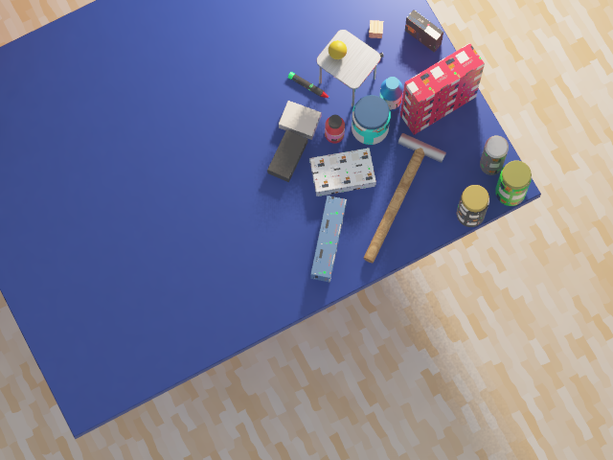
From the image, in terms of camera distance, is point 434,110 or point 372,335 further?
point 372,335

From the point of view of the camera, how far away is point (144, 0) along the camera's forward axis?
4262 mm

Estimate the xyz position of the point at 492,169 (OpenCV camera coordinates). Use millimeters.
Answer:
(421, -138, 4096)

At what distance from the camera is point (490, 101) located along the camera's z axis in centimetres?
490.2

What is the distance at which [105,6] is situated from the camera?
13.972 feet

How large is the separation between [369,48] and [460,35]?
3.038ft

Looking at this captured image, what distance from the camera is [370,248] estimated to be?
160.38 inches

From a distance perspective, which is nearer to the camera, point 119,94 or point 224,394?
point 119,94

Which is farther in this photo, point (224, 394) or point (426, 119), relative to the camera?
point (224, 394)

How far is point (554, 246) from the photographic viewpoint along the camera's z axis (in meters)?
4.791

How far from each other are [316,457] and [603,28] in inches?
55.83

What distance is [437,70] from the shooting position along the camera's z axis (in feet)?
13.063

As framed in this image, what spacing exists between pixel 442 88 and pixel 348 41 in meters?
0.261

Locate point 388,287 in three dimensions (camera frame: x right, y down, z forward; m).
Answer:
(0.215, 0.150, 4.763)

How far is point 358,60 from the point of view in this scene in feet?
13.355

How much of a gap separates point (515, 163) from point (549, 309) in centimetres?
83.8

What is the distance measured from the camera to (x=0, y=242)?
13.464 ft
